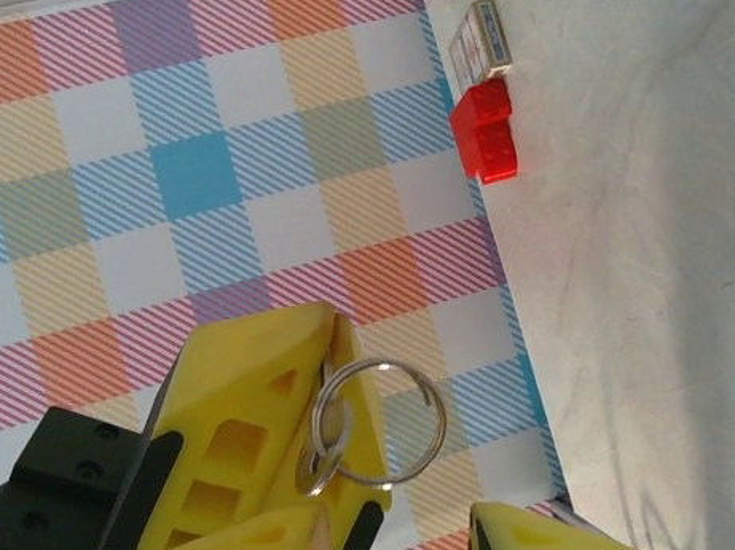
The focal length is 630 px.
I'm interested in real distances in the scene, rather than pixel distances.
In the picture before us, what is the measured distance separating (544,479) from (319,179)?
1.453ft

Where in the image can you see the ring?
(380, 423)

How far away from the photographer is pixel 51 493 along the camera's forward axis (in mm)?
155

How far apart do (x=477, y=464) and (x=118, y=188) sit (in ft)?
1.702

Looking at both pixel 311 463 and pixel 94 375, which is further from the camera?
pixel 94 375

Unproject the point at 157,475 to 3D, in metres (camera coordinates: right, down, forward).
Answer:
(-0.040, 0.038, 0.119)

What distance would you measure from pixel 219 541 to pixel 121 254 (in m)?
0.684

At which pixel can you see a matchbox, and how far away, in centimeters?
(488, 39), 51.3 centimeters

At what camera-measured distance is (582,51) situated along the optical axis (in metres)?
0.407

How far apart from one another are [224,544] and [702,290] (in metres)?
0.347

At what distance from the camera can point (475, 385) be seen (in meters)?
0.732

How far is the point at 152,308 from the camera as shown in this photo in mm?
706

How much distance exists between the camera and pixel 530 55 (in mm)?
481

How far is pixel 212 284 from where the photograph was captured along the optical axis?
71.5 centimetres

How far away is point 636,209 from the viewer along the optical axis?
39.3cm

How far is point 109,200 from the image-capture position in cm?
71.4

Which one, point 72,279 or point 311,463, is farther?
point 72,279

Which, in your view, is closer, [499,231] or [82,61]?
[499,231]

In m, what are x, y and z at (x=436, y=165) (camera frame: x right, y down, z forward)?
(0.083, -0.131, 0.753)
